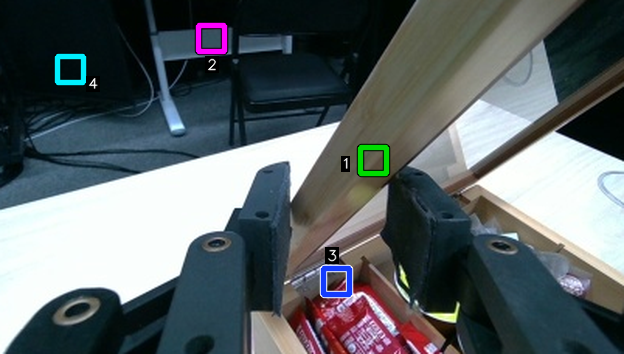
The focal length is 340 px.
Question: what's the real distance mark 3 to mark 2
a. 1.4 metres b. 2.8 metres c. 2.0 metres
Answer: c.

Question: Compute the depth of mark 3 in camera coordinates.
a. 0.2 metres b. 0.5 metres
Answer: a.

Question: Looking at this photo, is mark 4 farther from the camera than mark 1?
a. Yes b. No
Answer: a.

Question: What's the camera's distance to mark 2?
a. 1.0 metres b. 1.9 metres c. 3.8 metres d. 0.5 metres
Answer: b.

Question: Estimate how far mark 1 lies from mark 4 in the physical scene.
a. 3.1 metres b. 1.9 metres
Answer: b.

